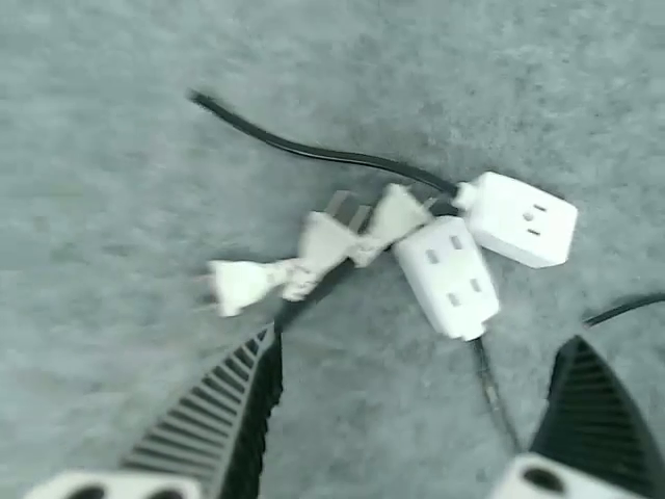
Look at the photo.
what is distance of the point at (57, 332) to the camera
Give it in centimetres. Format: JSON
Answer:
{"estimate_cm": 20.2}
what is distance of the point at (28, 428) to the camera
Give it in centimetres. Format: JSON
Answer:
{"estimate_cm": 19.7}
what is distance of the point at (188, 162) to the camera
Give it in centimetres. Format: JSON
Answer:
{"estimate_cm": 21.7}
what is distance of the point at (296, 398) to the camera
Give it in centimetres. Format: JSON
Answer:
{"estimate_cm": 21.6}
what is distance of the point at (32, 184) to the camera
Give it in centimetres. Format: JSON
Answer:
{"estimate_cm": 20.6}
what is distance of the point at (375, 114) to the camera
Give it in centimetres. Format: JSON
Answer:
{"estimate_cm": 23.4}
